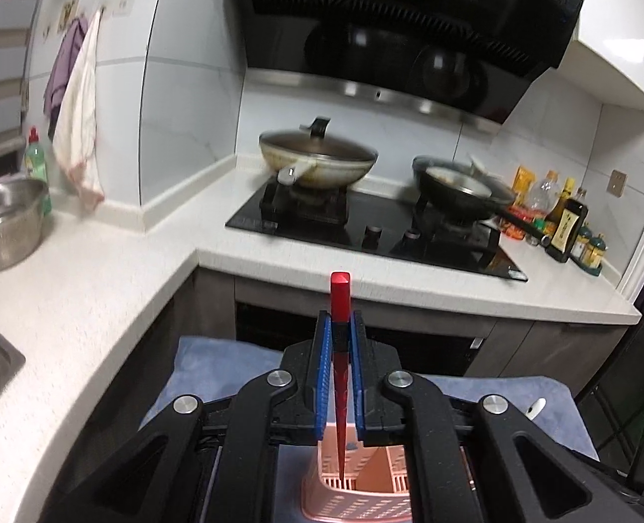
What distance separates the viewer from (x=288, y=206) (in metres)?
0.780

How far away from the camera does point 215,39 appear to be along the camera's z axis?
615 millimetres

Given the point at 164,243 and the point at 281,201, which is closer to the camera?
the point at 164,243

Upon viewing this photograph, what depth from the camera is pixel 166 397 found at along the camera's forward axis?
344 millimetres

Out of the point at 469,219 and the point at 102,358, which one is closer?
the point at 102,358

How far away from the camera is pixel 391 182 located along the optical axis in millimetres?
1055

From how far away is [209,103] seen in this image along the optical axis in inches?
28.74

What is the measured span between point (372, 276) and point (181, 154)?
0.541 m

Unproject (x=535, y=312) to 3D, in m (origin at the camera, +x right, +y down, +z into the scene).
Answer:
(0.494, 0.129, 0.586)

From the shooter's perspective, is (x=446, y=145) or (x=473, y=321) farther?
(x=446, y=145)

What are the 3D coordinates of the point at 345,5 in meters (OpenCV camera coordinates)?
(0.052, -0.660, 0.589)

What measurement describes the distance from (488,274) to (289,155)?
0.552 meters

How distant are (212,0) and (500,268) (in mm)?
1002

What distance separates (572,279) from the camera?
732mm

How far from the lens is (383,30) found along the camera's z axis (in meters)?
0.660

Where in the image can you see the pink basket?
(358, 509)

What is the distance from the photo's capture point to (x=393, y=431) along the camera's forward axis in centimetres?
6.6

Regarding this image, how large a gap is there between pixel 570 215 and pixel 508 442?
1.071 meters
